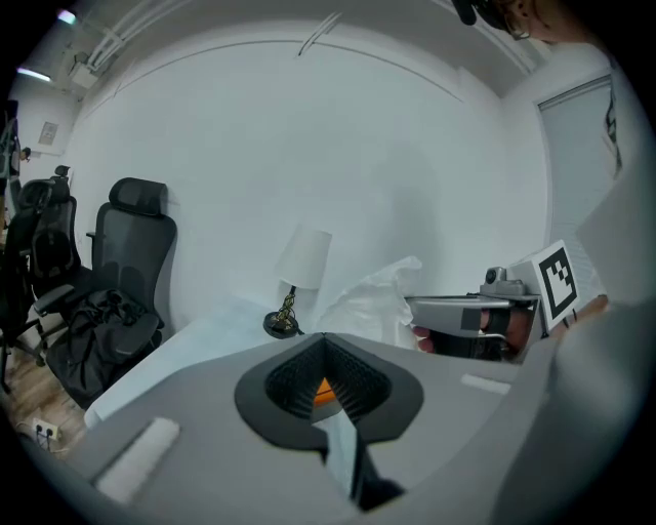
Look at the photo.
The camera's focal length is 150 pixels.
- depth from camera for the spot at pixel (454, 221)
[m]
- 0.518 m
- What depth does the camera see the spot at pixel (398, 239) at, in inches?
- 22.5 in
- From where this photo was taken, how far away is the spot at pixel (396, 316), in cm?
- 13.2 cm
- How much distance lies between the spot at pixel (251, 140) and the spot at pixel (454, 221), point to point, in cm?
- 90.1 cm
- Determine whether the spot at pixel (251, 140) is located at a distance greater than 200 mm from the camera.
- yes
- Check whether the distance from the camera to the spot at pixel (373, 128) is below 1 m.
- yes
